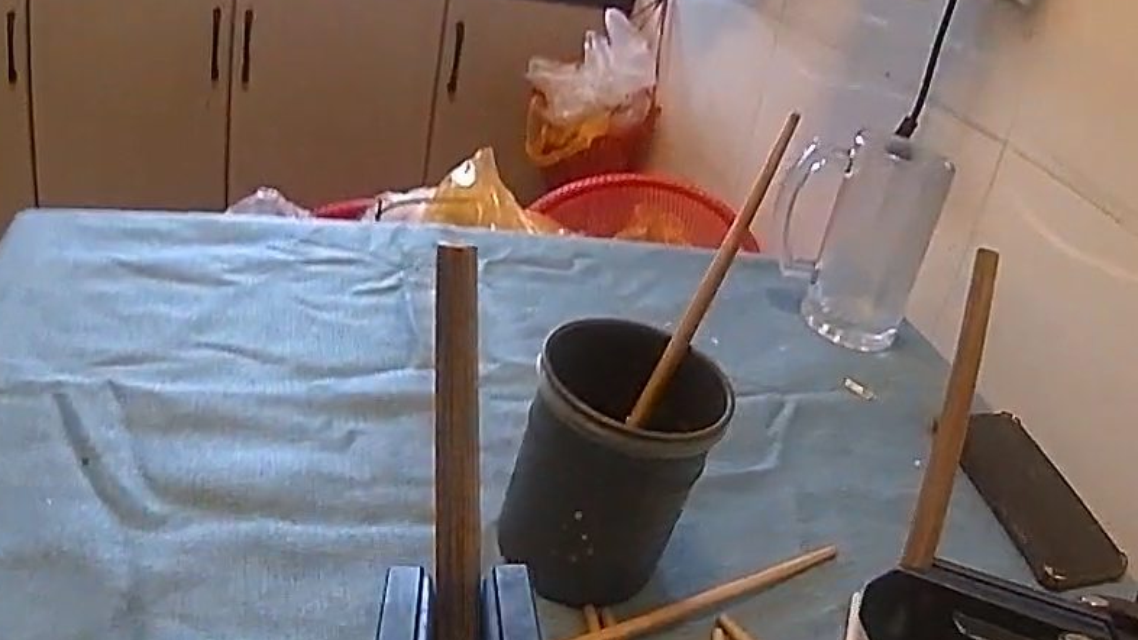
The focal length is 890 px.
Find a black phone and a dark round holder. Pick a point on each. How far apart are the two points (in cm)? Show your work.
Black phone: pixel (1017, 480), depth ≈ 48.4 cm
Dark round holder: pixel (598, 493), depth ≈ 33.7 cm
Offset across the image ≈ 30.3 cm
Depth offset = 48.4 - 33.7 = 14.7 cm
Total distance = √(offset across the image² + depth offset²) = √(30.3² + 14.7²) = 33.7 cm
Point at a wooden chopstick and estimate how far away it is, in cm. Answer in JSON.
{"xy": [784, 571], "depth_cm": 40.2}
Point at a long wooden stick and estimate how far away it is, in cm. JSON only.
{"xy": [679, 342], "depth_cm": 36.7}
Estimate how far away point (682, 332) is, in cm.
36.7
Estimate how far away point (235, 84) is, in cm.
145.9
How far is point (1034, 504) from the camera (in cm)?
46.5
